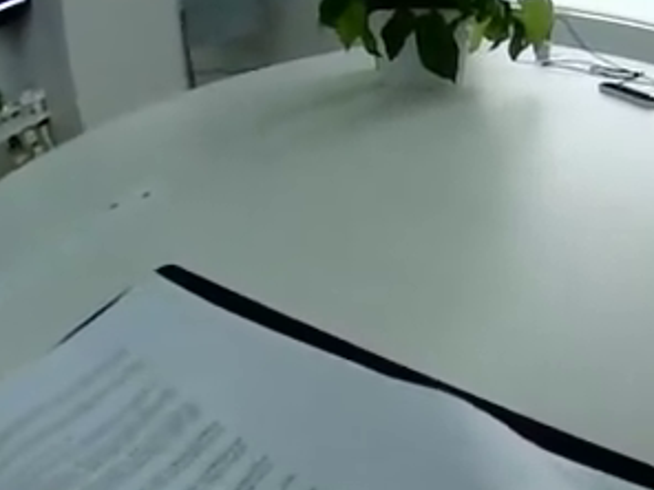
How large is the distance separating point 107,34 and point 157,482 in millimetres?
2737

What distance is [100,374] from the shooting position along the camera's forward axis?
19.8 centimetres

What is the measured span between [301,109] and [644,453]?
58.4 cm

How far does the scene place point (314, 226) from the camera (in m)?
0.301

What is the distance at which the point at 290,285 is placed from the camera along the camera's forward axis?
244mm

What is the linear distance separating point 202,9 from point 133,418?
3485 millimetres

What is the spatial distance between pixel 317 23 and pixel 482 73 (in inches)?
82.59

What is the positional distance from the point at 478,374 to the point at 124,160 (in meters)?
0.536

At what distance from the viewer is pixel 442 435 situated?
138 mm

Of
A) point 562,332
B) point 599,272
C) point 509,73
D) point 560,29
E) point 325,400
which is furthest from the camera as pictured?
point 560,29

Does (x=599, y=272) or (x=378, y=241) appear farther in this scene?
(x=378, y=241)

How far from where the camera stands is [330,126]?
517mm

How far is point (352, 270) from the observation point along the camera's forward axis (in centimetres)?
25.0

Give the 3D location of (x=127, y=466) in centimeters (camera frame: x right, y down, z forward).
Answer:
(-7.9, 7.5, 14.8)

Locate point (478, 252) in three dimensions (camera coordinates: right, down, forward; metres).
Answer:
(0.084, 0.003, 0.250)

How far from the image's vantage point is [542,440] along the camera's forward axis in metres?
0.137

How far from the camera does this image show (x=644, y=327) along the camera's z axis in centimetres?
17.8

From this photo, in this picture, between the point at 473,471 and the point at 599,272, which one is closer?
the point at 473,471

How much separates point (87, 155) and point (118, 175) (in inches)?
8.29

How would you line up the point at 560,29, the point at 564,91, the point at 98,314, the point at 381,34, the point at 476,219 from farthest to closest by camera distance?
the point at 560,29
the point at 564,91
the point at 381,34
the point at 476,219
the point at 98,314

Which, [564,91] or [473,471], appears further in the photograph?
[564,91]

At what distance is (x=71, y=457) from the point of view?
0.507 feet

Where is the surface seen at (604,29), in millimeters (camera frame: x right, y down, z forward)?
(1142, -1053, 1678)
